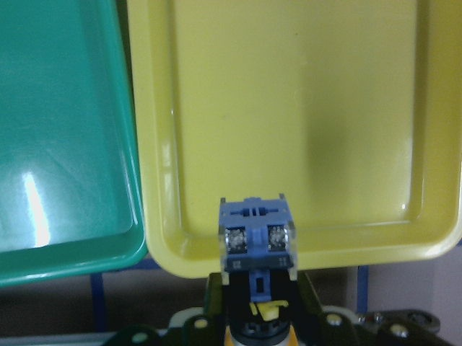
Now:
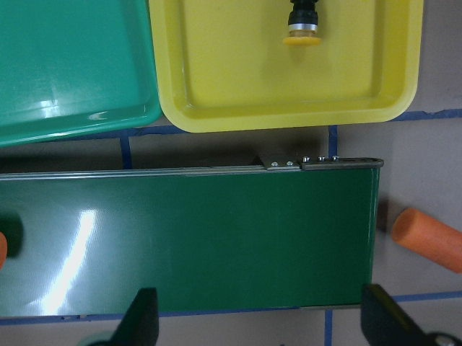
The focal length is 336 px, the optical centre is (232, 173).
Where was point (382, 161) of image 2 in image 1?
[438, 323]
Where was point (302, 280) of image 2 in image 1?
out of view
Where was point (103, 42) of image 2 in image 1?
[75, 156]
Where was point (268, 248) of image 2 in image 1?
out of view
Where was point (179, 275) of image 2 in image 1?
out of view
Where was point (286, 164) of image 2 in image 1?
hidden
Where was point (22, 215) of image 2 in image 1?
out of view
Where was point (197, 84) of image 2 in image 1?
[194, 209]
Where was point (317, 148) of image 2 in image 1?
[342, 285]
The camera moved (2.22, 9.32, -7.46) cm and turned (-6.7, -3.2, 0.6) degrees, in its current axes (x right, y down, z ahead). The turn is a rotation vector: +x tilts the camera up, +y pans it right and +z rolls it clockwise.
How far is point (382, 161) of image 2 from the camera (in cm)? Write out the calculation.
Match in image 1: (438, 323)
Lens distortion: small
Corrected for the turn = (438, 323) rotated by (6.7, 3.2, -0.6) degrees = (456, 280)
Shift in y = 280 - 161 = 119 px
Pixels from centre = 280 - 173 = 107 px
Depth = (focal length * move down - pixels from centre * move ahead) / shift = (336 * 9.32 - 107 * (-7.46)) / 119 = (3131.52 - (-798.22)) / 119 = 3929.74 / 119 = 33.0 cm
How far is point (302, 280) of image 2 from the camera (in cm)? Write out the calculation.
Match in image 1: out of view, so can't triangulate
Depth by eye ≈ 34.6 cm
